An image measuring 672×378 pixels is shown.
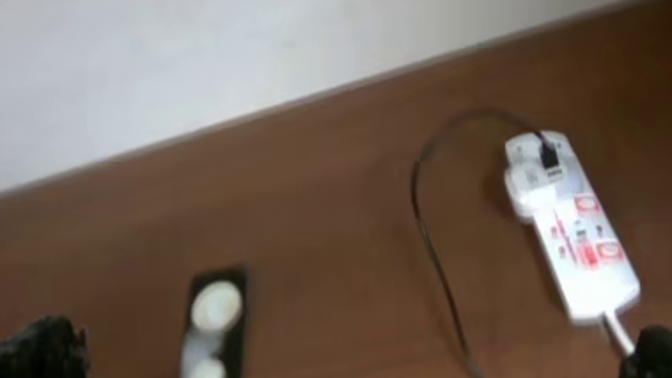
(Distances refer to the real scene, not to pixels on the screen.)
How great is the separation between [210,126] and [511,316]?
1.638 feet

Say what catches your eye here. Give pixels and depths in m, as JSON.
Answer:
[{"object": "red switch", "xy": [589, 235], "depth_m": 0.525}]

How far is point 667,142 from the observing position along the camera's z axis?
59.0cm

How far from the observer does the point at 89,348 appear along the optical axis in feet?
2.166

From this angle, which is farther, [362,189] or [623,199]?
[362,189]

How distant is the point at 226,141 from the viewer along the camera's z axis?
804 millimetres

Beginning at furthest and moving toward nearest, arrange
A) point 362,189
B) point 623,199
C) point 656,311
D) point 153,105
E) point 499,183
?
1. point 153,105
2. point 362,189
3. point 499,183
4. point 623,199
5. point 656,311

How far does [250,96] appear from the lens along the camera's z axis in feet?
2.624

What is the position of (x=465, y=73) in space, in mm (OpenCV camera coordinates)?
(171, -152, 745)

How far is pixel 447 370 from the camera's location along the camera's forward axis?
0.523 metres

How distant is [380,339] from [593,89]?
0.383m

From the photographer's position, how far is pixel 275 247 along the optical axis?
0.667m

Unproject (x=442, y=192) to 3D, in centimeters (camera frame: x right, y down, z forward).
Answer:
(11.9, 0.3, 64.0)

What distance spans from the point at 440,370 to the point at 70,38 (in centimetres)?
57.1

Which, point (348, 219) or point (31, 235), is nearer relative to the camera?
point (348, 219)

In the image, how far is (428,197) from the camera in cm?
64.3

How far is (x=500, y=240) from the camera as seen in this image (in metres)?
0.583

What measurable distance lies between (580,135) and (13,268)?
729mm
